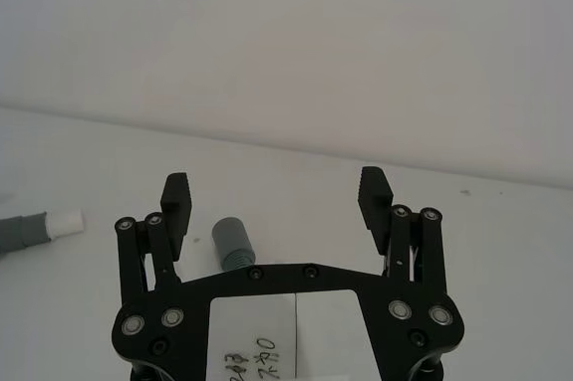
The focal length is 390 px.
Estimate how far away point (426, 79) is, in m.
0.39
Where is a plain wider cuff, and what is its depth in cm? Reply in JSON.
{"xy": [232, 242], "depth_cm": 28.3}
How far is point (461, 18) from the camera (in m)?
0.35
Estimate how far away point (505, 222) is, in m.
0.37
